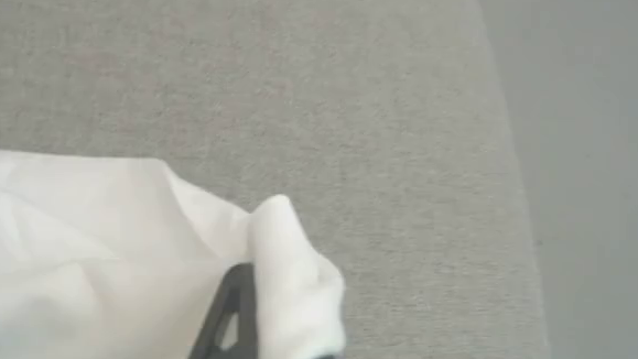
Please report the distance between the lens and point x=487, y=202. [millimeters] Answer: I'd say 315mm.
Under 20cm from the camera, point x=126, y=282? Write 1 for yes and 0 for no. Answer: 1
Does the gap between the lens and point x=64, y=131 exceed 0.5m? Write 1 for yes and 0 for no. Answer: 0
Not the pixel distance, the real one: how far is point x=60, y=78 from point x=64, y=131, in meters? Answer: About 0.024m apart.
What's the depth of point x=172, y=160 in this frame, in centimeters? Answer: 22.7cm from the camera.
